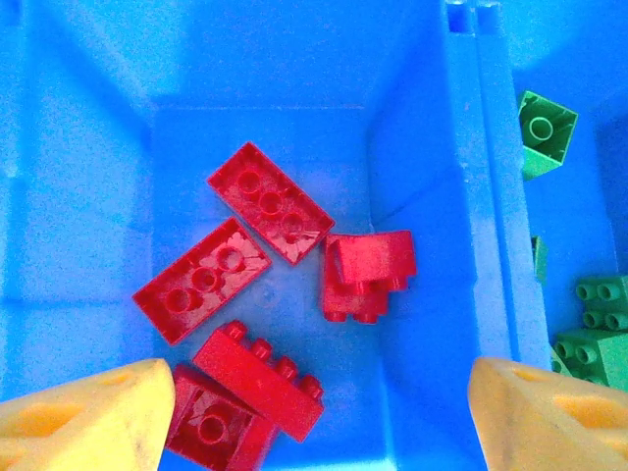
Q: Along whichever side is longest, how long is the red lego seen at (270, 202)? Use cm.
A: 6.4 cm
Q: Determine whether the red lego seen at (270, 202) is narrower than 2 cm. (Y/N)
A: N
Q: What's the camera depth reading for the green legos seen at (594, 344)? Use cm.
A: 19.9 cm
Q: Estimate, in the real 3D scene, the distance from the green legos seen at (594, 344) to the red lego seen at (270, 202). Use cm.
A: 18.5 cm
